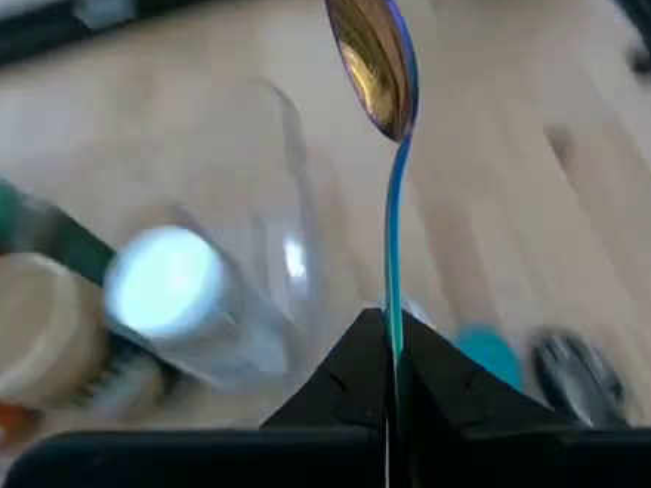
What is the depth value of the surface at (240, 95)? 38.9cm
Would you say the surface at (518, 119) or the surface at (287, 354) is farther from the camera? the surface at (518, 119)
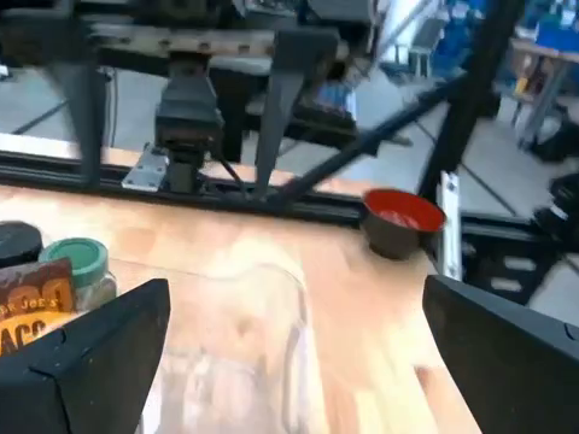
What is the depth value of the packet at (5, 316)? 22.6cm
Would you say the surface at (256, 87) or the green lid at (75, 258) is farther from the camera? the surface at (256, 87)
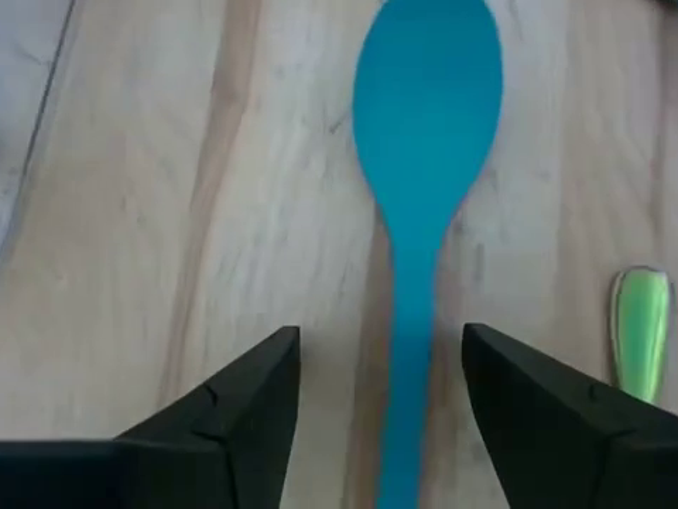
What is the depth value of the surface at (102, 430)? 11.0cm
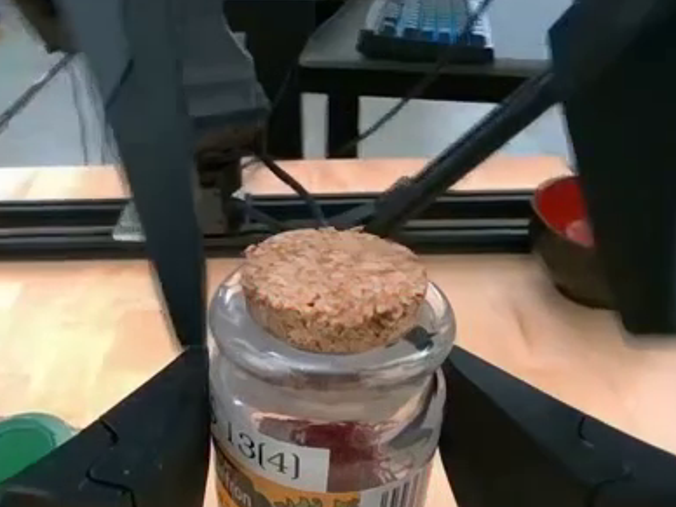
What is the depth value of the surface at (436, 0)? 77.3cm
